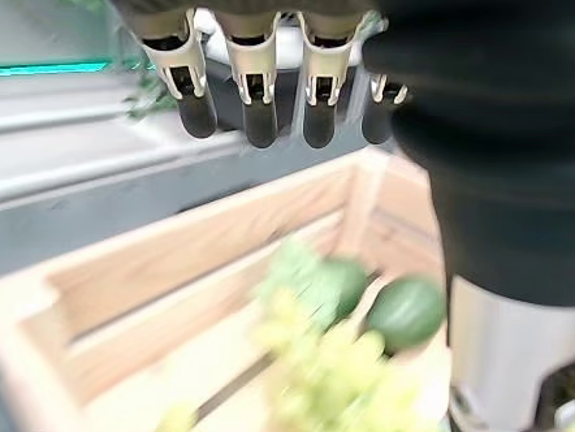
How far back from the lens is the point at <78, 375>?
26.5 cm.
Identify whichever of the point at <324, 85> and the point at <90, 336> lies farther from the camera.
The point at <90, 336>.
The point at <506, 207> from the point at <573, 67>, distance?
2.2 cm.
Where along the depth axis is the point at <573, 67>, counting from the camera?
4.5 cm.
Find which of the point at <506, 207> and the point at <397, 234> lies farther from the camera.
The point at <397, 234>.
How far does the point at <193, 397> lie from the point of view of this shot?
30.1 cm.
